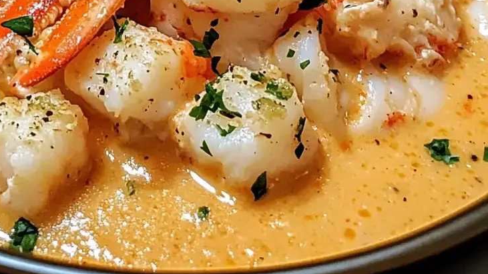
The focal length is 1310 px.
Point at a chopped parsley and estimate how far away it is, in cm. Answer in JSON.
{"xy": [211, 105], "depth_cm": 34.9}
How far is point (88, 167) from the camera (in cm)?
36.0
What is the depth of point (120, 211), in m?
0.353
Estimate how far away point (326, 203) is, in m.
0.357
